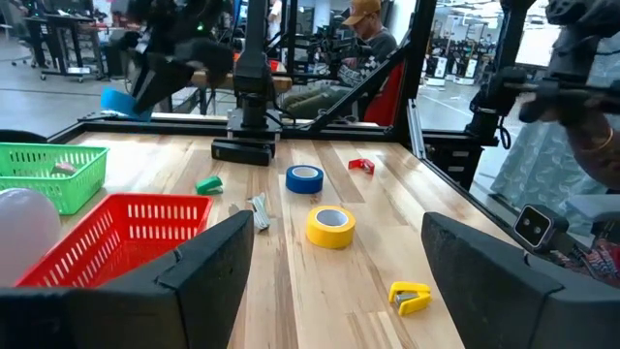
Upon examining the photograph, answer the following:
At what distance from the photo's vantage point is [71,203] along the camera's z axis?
0.40 meters

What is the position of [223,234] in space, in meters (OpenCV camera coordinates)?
(-0.025, 0.016, 0.086)

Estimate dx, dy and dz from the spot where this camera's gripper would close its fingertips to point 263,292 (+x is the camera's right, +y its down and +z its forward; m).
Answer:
(-0.062, 0.101, 0.216)

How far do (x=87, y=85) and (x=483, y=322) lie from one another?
472.4 cm

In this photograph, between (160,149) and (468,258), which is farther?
(160,149)

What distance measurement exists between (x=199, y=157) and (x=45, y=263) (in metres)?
0.41

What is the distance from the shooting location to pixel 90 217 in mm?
297

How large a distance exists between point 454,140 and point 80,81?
15.047ft

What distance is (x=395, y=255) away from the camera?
39.9 centimetres

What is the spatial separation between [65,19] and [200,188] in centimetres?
462.4

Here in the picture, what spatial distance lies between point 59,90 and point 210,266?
449.8cm

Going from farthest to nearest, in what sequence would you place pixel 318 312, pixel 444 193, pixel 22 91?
pixel 22 91
pixel 444 193
pixel 318 312

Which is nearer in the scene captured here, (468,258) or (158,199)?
(468,258)

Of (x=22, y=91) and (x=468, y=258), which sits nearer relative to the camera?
(x=468, y=258)

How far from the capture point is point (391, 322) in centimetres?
30.5

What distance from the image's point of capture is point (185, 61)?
38.1 cm

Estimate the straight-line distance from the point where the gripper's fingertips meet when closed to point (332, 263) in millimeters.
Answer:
280

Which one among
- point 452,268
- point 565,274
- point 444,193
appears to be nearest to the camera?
point 565,274

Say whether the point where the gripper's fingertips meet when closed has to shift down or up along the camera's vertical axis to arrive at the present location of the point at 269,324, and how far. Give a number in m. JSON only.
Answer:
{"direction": "down", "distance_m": 0.118}

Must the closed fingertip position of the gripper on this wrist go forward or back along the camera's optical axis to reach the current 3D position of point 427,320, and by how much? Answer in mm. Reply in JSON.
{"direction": "forward", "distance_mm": 199}

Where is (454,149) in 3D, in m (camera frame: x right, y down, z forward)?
(0.373, -0.071, 0.818)

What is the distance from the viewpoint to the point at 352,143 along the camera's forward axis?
0.79 meters

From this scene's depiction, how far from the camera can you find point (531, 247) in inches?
16.33

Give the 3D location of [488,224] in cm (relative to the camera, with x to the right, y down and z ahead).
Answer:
(26.7, 7.2, 47.2)

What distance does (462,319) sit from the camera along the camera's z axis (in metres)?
0.09

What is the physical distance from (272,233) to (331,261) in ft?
0.30

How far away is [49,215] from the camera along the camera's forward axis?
30.4 centimetres
